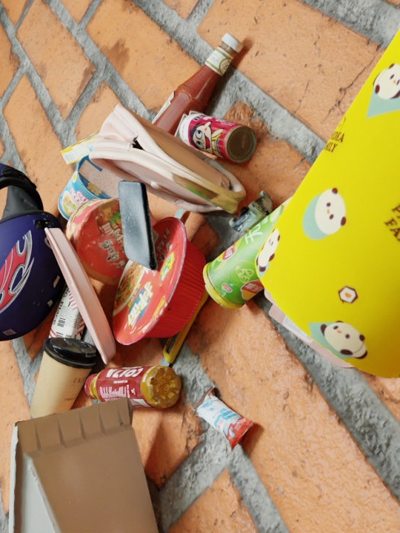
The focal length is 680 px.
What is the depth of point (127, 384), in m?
0.953
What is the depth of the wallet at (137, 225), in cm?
95.0
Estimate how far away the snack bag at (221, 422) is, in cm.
84.0
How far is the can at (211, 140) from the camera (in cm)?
100.5
